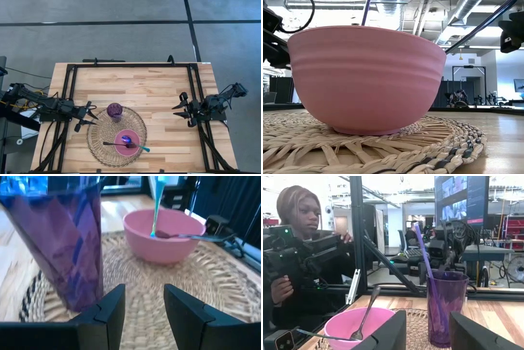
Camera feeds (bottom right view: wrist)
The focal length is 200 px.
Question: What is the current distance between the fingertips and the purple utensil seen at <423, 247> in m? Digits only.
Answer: 0.289

